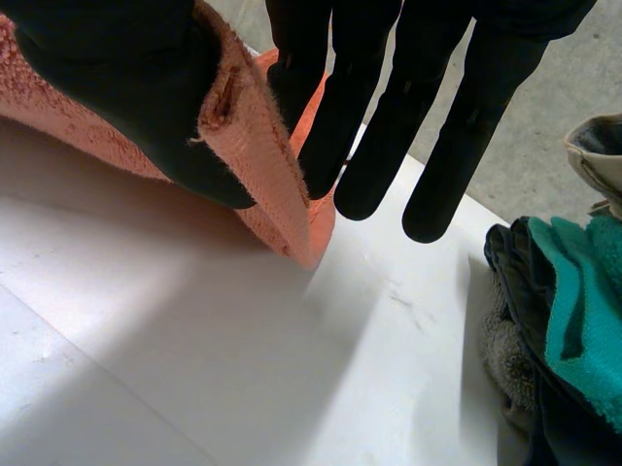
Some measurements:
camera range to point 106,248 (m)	0.173
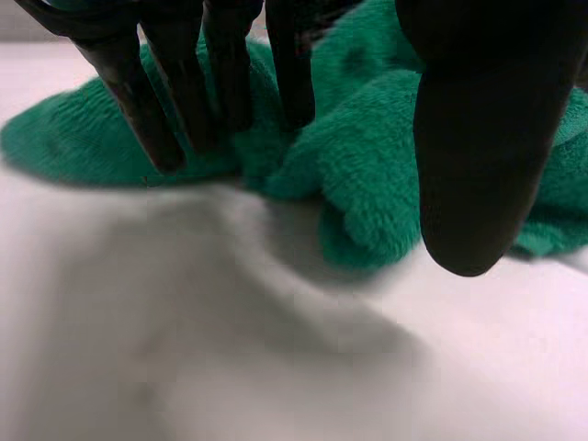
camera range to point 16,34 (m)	0.559
